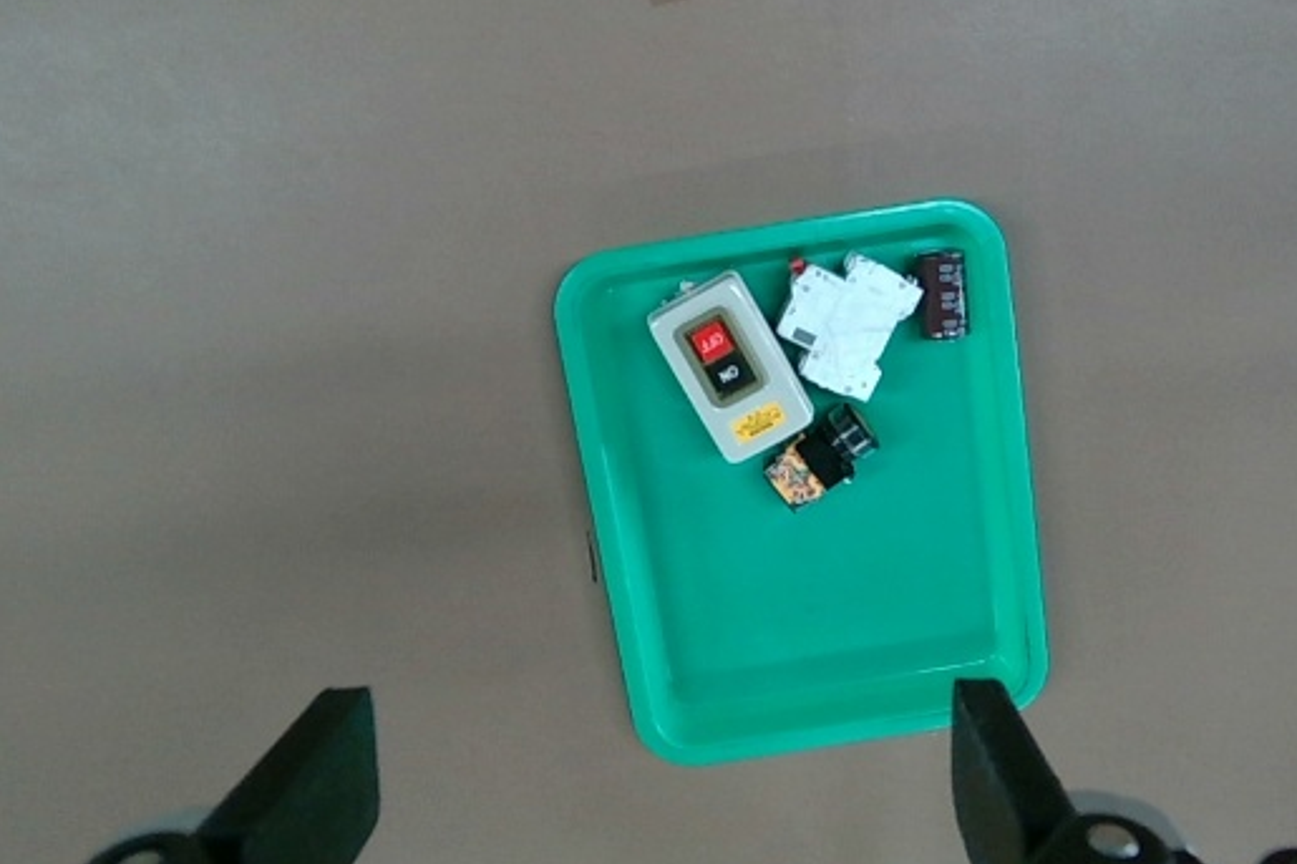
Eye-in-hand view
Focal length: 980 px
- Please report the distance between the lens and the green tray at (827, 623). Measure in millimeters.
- Around 635 mm.
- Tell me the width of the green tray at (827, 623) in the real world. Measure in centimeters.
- It's about 26.8 cm across.
